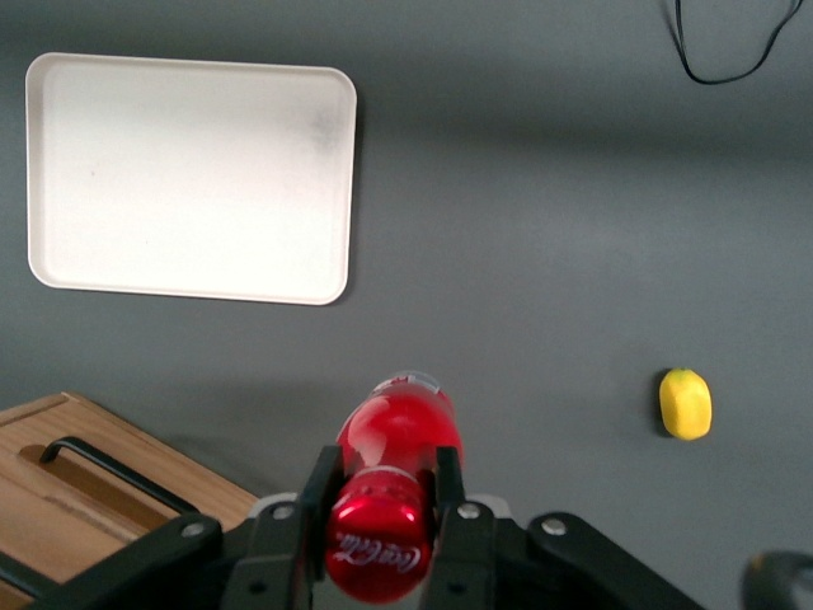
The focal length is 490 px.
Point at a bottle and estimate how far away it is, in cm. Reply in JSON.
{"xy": [379, 536], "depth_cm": 11.8}
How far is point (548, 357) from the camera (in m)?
0.581
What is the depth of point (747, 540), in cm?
59.9
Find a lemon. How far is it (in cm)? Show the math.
Position in the image: (684, 390)
Edges: (685, 369), (685, 440)
Size in the image = 440 - 369 = 71 px
Actual size ≈ 7.9 cm
Distance from the camera = focal length · actual size / size in the image = 490 · 7.9 / 71 = 54.5 cm
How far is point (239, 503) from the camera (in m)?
0.570
